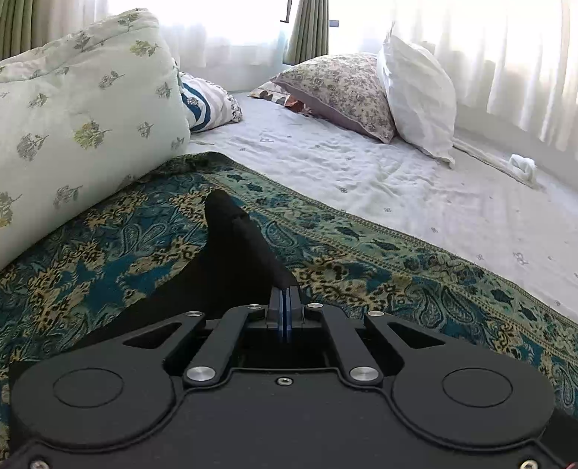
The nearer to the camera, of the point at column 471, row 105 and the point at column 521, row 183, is the point at column 521, row 183.
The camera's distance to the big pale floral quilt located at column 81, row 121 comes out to 0.291 m.
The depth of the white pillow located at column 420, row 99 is 0.639 m.
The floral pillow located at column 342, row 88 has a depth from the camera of 0.751 m.
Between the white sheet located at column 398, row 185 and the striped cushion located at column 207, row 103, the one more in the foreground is the white sheet.
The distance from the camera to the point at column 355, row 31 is 1.157 m.
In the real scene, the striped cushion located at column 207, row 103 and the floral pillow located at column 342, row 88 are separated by 0.397 m, point to point.
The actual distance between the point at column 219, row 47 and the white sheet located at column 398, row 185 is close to 1.046 m.
